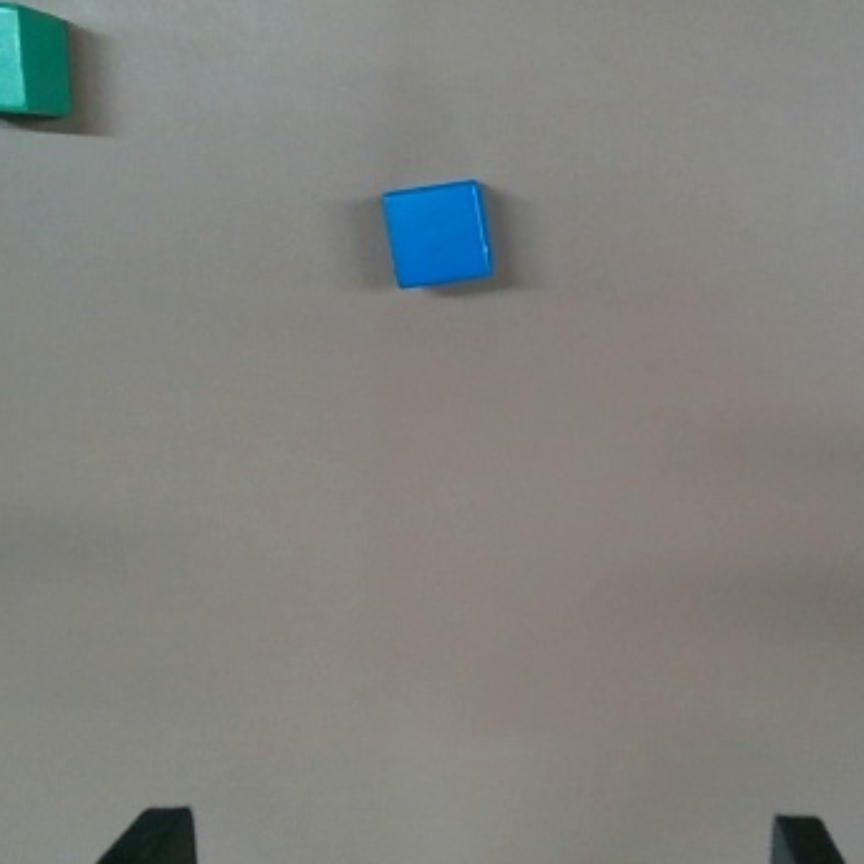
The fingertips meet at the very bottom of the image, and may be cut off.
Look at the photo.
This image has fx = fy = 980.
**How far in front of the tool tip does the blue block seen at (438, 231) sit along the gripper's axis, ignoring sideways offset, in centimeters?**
36.4

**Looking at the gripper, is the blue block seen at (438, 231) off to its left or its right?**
left

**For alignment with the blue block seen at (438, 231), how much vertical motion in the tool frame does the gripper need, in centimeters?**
up: 14.9

